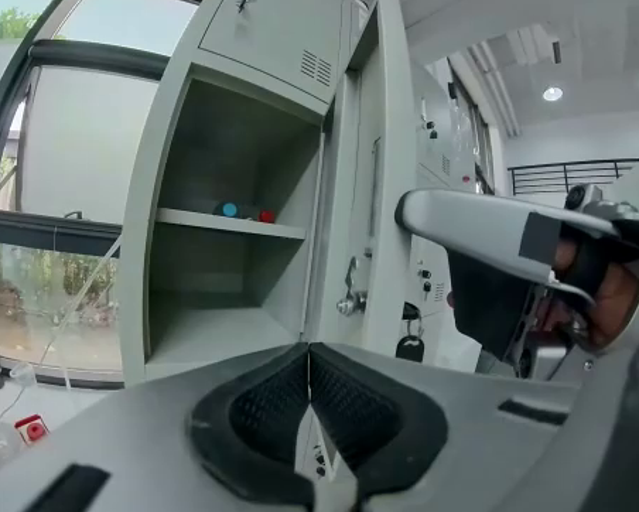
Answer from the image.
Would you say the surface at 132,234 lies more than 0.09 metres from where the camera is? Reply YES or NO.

YES.

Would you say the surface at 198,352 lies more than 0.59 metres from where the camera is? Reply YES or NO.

NO.

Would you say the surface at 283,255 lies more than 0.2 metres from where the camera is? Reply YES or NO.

YES.

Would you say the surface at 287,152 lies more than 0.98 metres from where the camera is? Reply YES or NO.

NO.

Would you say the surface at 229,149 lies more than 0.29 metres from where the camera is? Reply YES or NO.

YES.

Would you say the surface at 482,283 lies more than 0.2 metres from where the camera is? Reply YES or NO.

NO.

